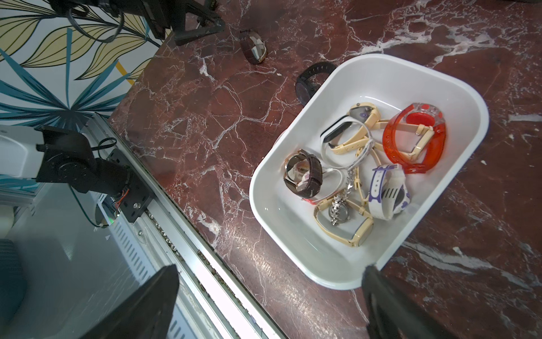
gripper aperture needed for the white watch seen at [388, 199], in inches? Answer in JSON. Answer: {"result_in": 1.8}
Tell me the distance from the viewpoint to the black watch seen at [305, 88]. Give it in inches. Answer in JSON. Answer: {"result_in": 11.2}
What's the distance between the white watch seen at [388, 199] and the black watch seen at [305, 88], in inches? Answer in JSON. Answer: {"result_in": 7.0}
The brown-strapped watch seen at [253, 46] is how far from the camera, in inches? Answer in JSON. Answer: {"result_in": 14.1}
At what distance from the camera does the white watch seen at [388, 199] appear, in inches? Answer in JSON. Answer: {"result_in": 8.8}
